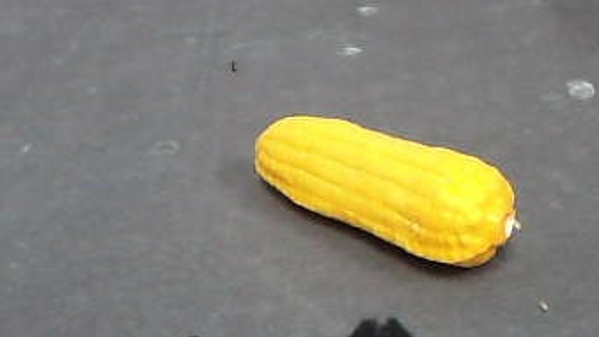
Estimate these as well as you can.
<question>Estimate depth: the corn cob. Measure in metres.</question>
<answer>0.321 m</answer>
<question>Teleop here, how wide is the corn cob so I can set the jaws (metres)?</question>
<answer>0.042 m</answer>
